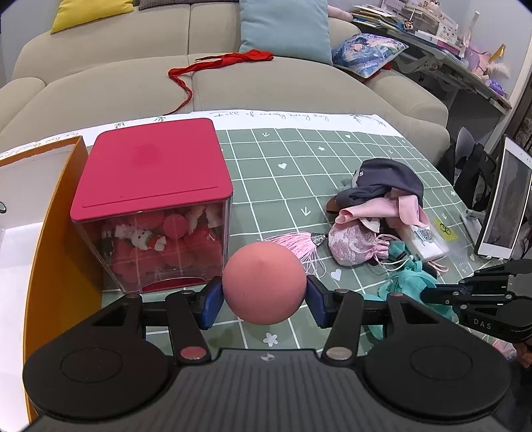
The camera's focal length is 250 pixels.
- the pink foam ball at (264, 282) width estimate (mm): 45
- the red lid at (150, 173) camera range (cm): 16.4
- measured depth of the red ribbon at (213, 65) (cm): 66.4
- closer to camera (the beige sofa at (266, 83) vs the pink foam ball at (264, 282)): pink foam ball
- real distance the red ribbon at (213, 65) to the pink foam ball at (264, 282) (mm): 777
